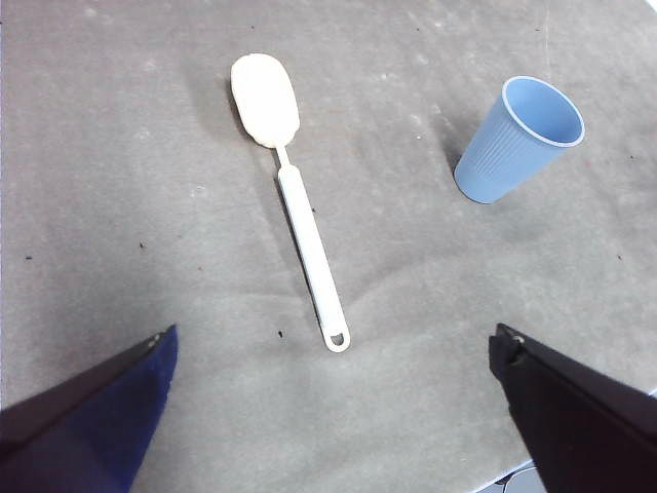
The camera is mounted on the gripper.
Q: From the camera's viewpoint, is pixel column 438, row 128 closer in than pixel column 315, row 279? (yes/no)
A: No
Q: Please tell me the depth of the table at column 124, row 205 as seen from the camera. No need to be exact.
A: About 36 cm
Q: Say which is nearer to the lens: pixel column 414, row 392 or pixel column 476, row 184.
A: Pixel column 414, row 392
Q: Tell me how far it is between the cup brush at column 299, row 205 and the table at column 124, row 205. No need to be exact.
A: About 14 cm
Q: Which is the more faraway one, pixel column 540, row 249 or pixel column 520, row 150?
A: Pixel column 540, row 249
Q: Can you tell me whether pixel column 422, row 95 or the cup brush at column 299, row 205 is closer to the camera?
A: The cup brush at column 299, row 205
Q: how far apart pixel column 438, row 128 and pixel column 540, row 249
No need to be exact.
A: About 17 cm
